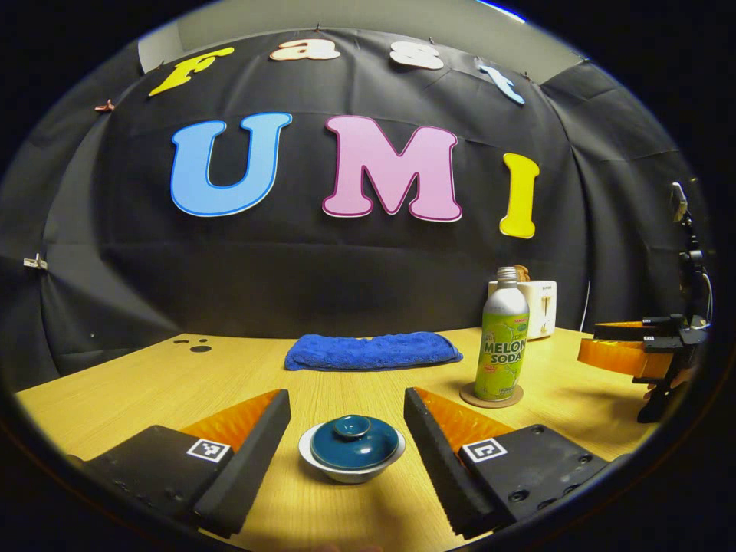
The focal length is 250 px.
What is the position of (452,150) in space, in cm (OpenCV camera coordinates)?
(23.5, -38.1, 55.3)

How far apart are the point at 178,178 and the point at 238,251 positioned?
0.971 feet

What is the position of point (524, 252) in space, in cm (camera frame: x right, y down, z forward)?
(44.9, -7.9, 59.6)

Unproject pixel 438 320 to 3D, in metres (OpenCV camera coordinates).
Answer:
(0.184, 0.129, 0.604)

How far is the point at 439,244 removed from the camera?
1.875 feet

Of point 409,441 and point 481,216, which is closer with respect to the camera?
point 409,441

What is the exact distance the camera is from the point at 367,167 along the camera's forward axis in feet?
1.714

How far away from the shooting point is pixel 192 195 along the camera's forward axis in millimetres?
455

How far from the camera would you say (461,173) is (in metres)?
0.558

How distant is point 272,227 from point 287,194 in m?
0.093

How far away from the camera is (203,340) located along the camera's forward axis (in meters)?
0.504

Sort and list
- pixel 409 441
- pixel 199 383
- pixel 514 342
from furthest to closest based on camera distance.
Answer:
pixel 199 383 > pixel 514 342 > pixel 409 441

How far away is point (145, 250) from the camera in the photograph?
0.444 m

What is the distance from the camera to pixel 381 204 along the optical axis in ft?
1.750

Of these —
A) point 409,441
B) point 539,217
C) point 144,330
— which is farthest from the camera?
point 539,217

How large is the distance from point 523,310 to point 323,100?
716mm

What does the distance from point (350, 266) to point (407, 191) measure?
0.787 feet

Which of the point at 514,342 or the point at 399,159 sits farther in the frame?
the point at 399,159

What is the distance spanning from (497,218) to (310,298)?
536 mm

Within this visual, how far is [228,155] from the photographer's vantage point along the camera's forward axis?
1.549 ft

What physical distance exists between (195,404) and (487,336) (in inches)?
14.51

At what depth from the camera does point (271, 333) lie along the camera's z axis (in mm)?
552

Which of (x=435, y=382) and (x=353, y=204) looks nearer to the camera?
(x=435, y=382)
